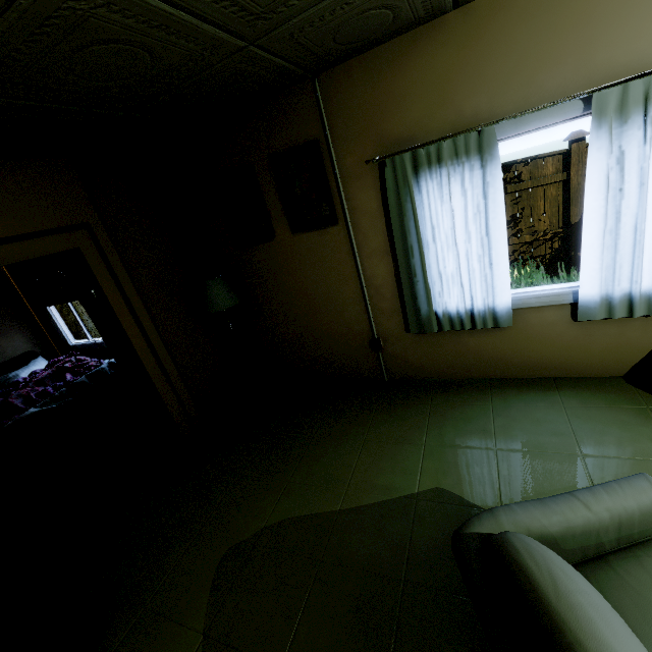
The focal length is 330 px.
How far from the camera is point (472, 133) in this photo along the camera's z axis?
2.28 metres

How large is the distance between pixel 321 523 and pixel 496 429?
4.87ft

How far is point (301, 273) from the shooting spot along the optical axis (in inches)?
131

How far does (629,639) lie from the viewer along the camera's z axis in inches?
30.0

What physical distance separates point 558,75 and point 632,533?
2.50 m

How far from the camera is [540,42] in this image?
2002 millimetres

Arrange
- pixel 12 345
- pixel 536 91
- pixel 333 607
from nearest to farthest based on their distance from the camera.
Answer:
pixel 333 607, pixel 536 91, pixel 12 345

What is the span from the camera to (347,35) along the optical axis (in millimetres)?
1989

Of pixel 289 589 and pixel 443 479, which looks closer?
pixel 289 589

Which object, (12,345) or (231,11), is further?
(12,345)

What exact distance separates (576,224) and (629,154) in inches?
200

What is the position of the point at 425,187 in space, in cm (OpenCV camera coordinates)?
(77, -107, 252)

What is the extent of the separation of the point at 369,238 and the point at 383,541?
2290mm

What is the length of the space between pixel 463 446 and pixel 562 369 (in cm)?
120

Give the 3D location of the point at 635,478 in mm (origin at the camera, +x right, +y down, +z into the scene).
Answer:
(1197, 589, 1262)

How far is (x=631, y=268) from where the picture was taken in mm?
2299

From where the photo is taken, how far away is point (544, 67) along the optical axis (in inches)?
80.4

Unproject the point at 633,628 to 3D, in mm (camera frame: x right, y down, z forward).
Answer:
(974, 958, 1034)

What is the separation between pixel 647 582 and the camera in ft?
3.69

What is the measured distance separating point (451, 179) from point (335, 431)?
7.55 ft

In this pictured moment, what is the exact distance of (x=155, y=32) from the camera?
4.68 ft

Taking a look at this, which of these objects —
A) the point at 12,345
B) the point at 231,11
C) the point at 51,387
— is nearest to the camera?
the point at 231,11

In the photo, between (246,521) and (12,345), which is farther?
(12,345)
